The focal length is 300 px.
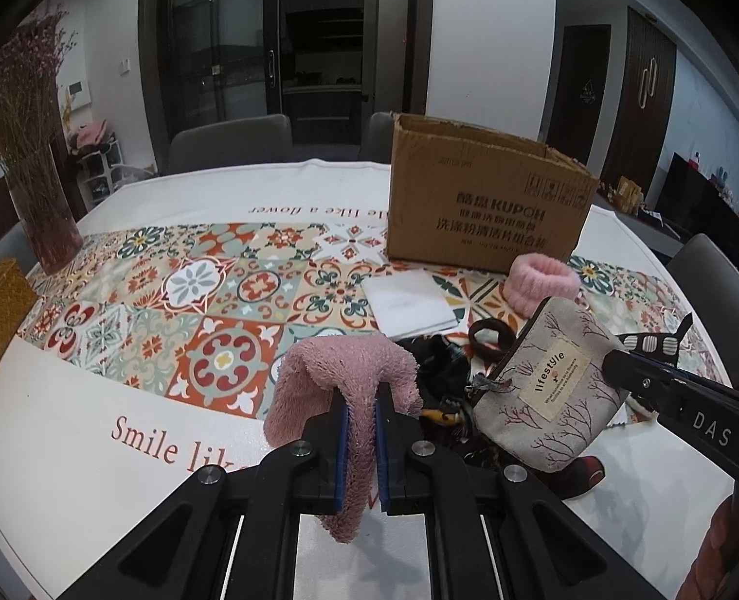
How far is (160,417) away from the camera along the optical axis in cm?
18.8

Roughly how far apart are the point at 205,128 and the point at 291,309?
66.5 centimetres

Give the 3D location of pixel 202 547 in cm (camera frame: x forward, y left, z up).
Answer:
(3.6, 3.3, -4.8)

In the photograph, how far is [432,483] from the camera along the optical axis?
6.1 centimetres

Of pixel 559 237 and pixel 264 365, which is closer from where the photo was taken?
pixel 264 365

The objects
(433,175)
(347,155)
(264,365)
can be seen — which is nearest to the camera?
(264,365)

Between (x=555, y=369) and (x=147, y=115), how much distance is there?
6.619 ft

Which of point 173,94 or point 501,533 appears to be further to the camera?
point 173,94

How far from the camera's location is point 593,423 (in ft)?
0.390

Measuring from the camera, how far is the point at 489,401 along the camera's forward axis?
0.160 m

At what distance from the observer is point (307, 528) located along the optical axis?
0.145 metres

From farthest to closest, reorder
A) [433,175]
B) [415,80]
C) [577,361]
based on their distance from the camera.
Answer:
[415,80] > [433,175] > [577,361]

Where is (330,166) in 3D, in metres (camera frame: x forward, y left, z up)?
(0.595, 0.082, 0.287)

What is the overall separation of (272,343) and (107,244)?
0.439 meters

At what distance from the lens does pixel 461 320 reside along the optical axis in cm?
28.1

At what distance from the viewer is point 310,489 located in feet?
0.200

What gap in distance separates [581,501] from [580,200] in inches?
11.34

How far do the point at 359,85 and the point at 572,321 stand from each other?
10.738ft

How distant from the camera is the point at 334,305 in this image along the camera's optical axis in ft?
0.949

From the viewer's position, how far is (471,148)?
0.241 m

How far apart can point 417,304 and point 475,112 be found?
51.44 inches

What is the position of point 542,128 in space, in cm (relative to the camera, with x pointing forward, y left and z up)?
(267.4, -204.0, 205.0)
